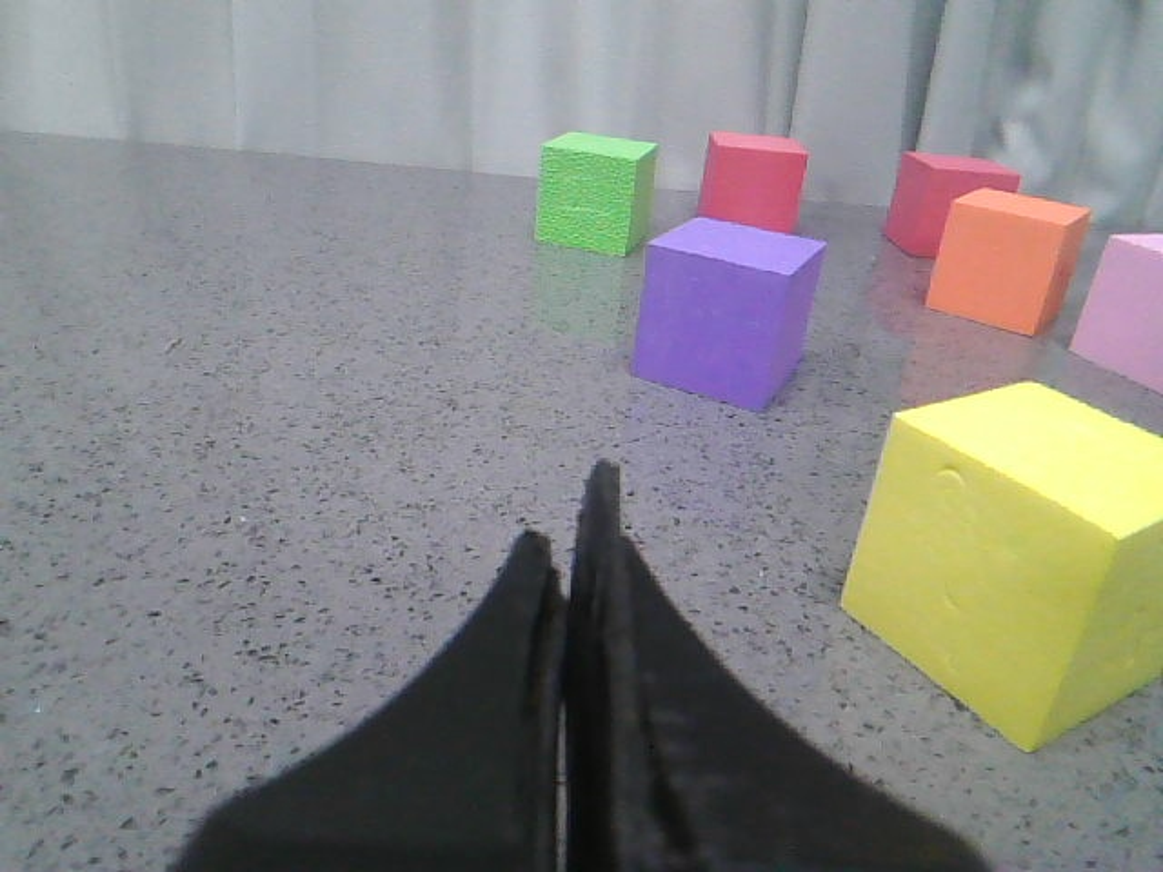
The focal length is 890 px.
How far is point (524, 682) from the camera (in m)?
0.080
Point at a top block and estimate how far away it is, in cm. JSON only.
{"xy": [595, 195], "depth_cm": 54.2}
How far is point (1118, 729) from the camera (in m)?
0.220
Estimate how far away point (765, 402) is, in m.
0.367
